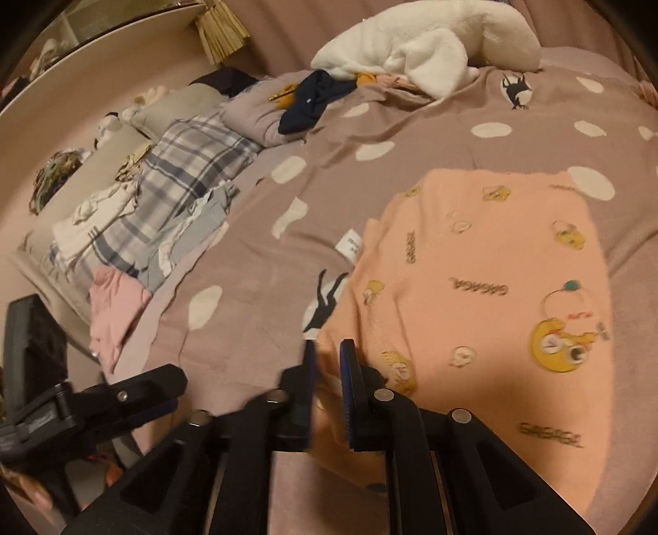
Is the gap between the camera and the spot at (x=371, y=209) smaller than 300 mm?
Options: Yes | No
Yes
Is the spot at (x=230, y=224) more in the foreground than the spot at (x=357, y=338)?
Options: Yes | No
No
Please give distance of the spot at (x=178, y=296) from the spot at (x=411, y=374).
Options: 698 mm | 1403 mm | 2820 mm | 347 mm
347 mm
camera to the spot at (x=411, y=374) distance pls
Options: 107 mm | 166 mm
107 mm
What is the distance between the camera and the spot at (x=194, y=319)?
Options: 269 mm | 396 mm | 183 mm
269 mm
Could you check which is nearer to the camera, the spot at (x=493, y=189) or the spot at (x=178, y=296)?
Options: the spot at (x=178, y=296) | the spot at (x=493, y=189)
the spot at (x=493, y=189)
